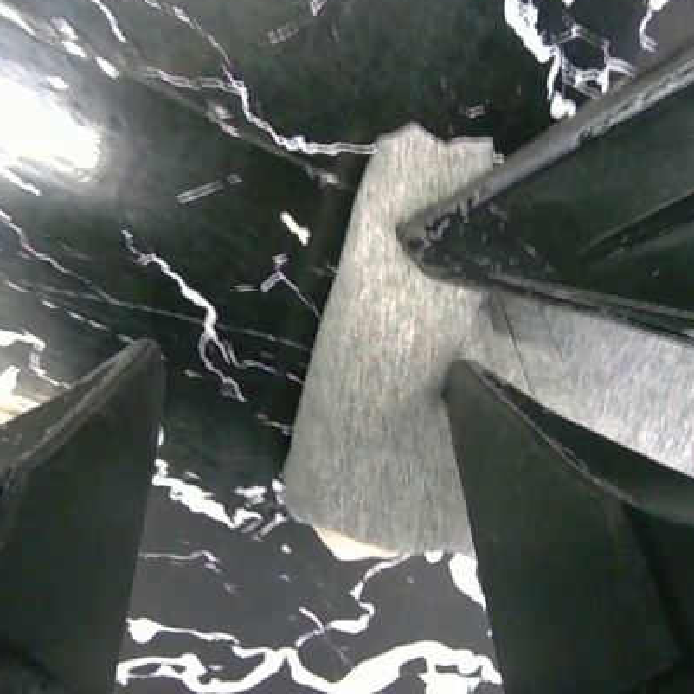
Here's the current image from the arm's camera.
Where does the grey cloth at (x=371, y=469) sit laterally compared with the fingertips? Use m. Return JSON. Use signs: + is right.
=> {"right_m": 0.017}
